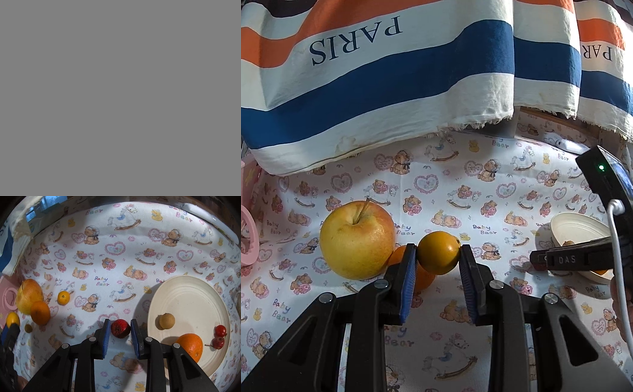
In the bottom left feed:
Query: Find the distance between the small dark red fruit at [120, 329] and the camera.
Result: around 11.0 cm
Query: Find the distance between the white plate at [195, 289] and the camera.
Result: around 14.4 cm
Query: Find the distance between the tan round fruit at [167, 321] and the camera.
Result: around 11.1 cm
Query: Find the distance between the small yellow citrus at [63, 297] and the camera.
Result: around 15.2 cm
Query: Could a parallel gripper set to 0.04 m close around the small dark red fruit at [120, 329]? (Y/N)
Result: Y
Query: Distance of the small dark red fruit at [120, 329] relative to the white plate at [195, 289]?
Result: around 16.9 cm
